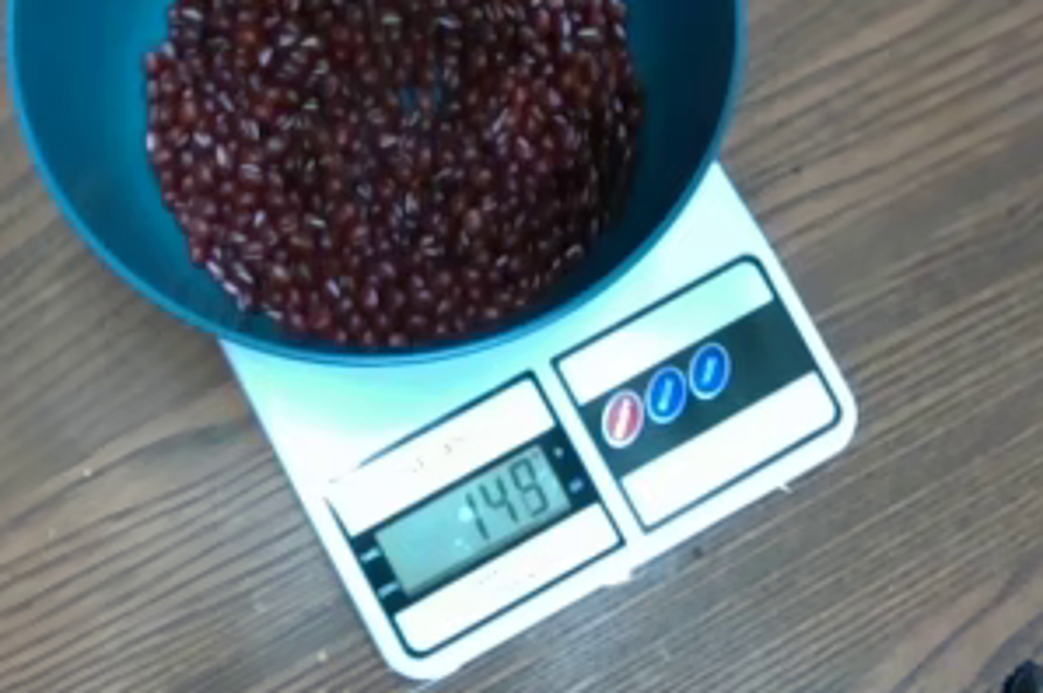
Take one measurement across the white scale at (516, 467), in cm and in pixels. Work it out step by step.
Real size ≈ 15.3 cm
Edge pixels: (311, 522), (784, 279)
Size in pixels = sqrt((784 - 311)^2 + (522 - 279)^2) = 532 px
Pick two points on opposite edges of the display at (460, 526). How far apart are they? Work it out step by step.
Real size ≈ 5.2 cm
Edge pixels: (392, 564), (555, 475)
Size in pixels = sqrt((555 - 392)^2 + (564 - 475)^2) = 186 px
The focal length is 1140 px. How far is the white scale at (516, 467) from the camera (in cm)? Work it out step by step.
Depth = focal length * real size / size in pixels = 1140 * 15.3 / 532 = 32.8 cm
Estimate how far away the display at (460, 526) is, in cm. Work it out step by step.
Depth = focal length * real size / size in pixels = 1140 * 5.2 / 186 = 31.9 cm
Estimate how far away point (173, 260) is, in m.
0.29
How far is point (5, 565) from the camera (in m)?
0.33
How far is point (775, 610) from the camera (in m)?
0.33
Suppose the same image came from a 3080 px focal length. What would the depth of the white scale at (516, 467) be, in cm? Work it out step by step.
Depth = focal length * real size / size in pixels = 3080 * 15.3 / 532 = 88.6 cm
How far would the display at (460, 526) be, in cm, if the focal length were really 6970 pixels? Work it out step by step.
Depth = focal length * real size / size in pixels = 6970 * 5.2 / 186 = 194.9 cm
